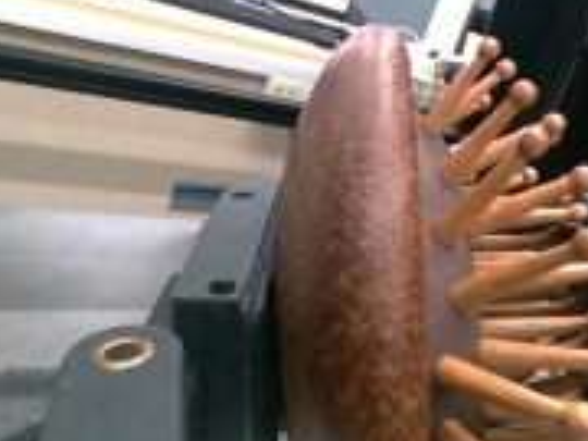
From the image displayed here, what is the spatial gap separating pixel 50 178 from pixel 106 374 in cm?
140.0

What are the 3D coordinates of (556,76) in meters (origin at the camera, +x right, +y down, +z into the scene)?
(0.509, -0.278, 1.323)

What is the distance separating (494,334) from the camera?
0.292 ft

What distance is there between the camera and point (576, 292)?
8.9 centimetres

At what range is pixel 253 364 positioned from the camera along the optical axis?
80 mm

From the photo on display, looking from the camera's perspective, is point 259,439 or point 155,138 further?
point 155,138

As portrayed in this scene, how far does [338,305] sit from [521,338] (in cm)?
3.0

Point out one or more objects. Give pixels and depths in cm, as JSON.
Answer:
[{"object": "brush", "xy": [370, 341], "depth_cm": 7.1}]

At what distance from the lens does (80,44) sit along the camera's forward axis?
1.199 m

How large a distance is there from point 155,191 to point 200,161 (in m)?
0.112

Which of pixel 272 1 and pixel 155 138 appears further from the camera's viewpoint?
pixel 272 1

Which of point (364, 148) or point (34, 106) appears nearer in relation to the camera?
point (364, 148)

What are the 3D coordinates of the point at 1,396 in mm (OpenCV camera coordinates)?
(-548, 332, 1400)

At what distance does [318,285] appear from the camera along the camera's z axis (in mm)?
75

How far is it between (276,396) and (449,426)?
2.1 cm

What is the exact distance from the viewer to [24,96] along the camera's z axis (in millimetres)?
1287

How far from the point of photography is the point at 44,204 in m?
1.418

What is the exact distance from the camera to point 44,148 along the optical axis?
53.33 inches
